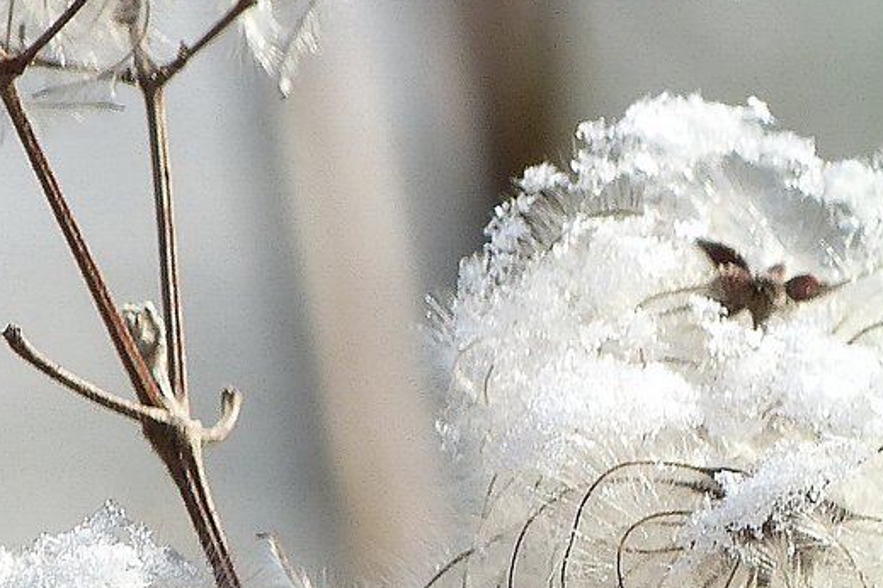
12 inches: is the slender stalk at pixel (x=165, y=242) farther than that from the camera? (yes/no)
no

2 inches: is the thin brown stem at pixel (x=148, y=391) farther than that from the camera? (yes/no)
yes

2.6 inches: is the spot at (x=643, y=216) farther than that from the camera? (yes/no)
yes

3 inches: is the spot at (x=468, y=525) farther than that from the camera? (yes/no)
yes

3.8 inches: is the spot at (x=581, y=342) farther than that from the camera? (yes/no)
yes

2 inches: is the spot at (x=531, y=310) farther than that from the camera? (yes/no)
yes

